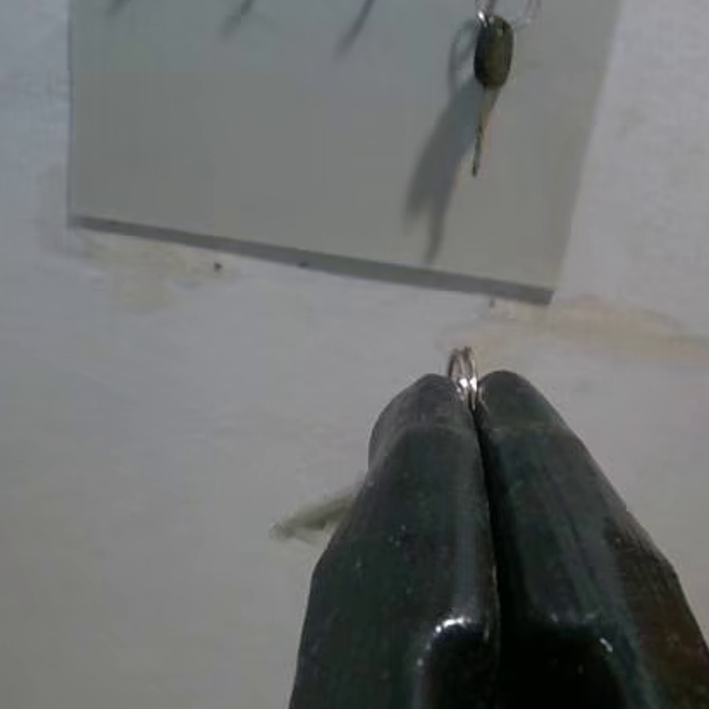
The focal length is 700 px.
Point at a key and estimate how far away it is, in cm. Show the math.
Location: (496, 33)
Opposite edges: (476, 174), (498, 16)
Apparent span = √((498 - 476)² + (174 - 16)²) = 160 px
Real span ≈ 7.6 cm
Distance from the camera = focal length × real span / apparent span = 700 × 7.6 / 160 = 33.2 cm
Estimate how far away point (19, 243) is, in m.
0.40
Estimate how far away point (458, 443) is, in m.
0.07
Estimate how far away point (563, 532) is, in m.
0.06
